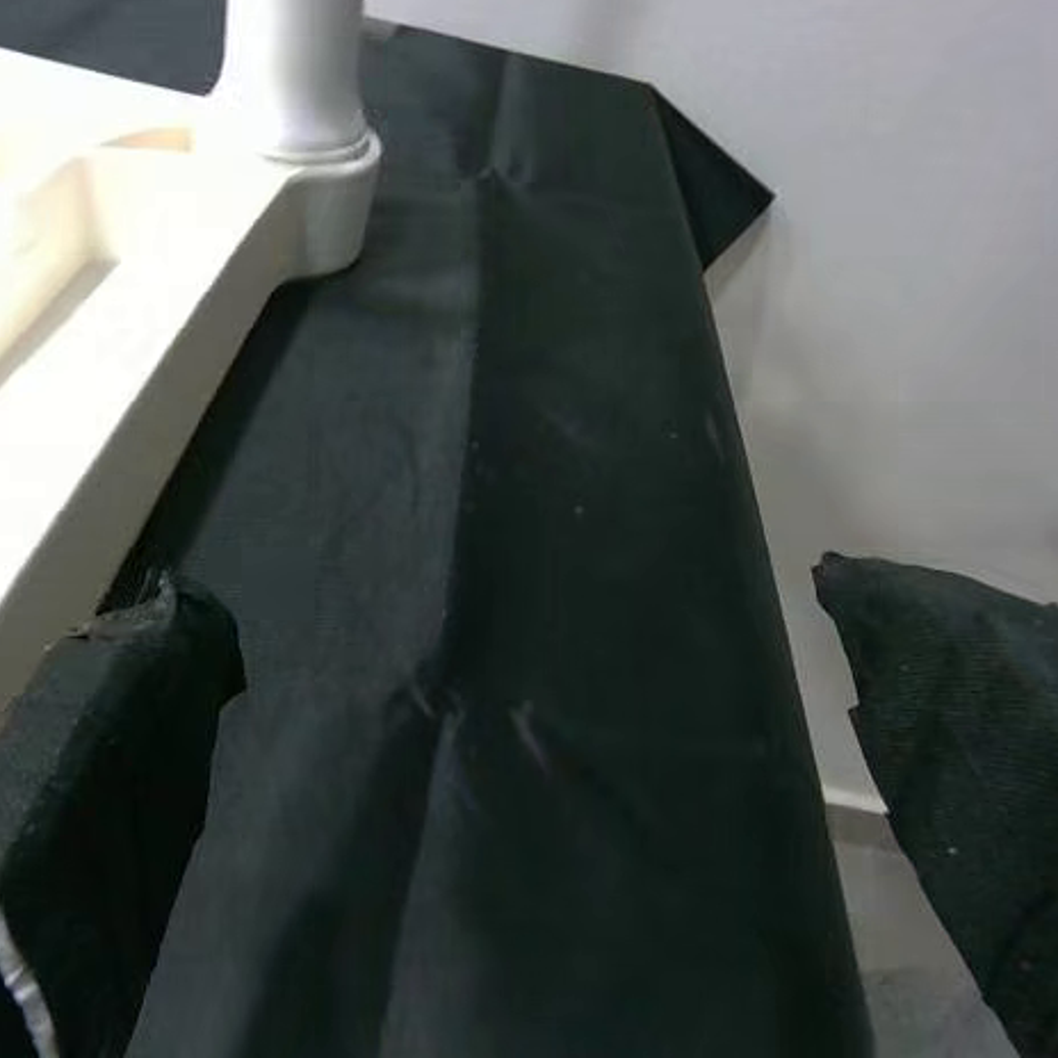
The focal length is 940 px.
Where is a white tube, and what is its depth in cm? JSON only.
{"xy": [290, 67], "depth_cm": 26.8}
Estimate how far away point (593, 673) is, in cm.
19.8
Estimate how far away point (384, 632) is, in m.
0.192
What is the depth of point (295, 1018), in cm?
13.6
